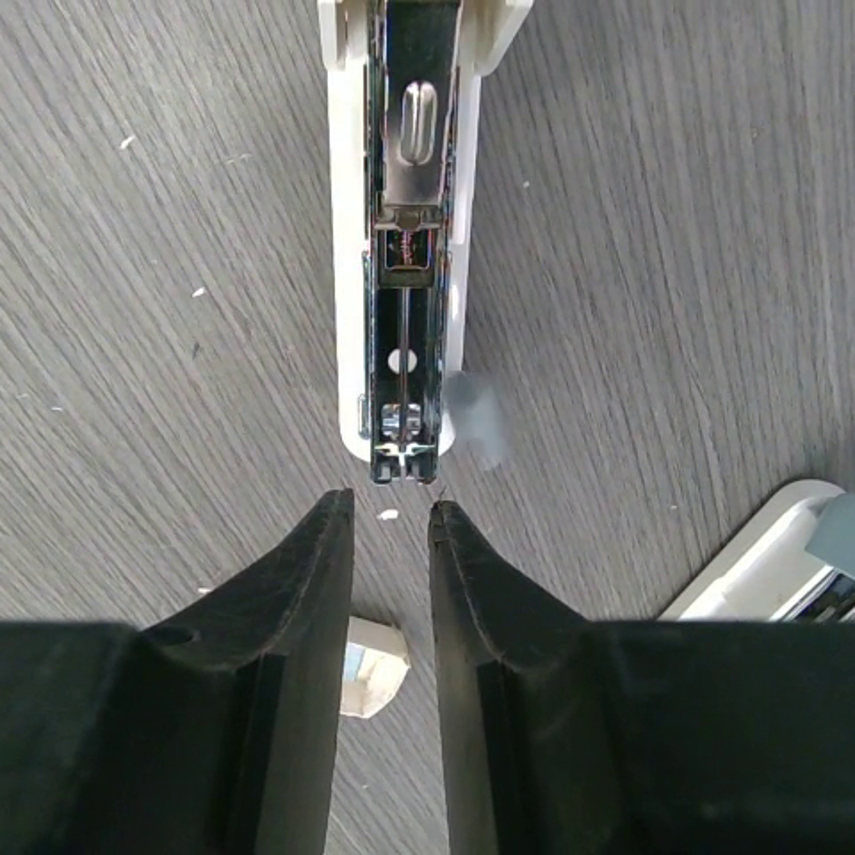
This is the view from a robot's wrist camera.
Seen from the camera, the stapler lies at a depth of four inches.
